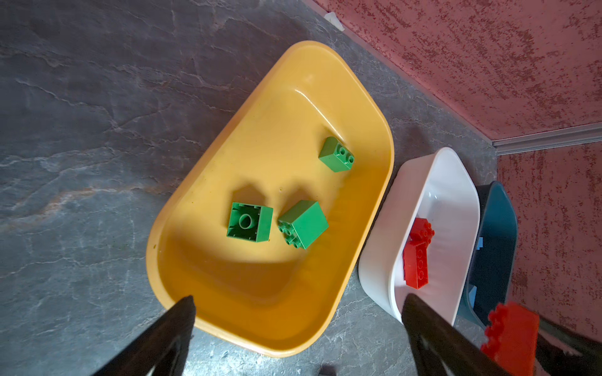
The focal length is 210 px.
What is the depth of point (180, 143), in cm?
19.5
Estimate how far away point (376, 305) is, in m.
0.318
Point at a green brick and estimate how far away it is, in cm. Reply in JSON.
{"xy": [302, 223], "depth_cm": 21.6}
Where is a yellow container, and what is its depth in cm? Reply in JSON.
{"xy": [266, 290], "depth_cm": 22.5}
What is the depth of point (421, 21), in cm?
30.4
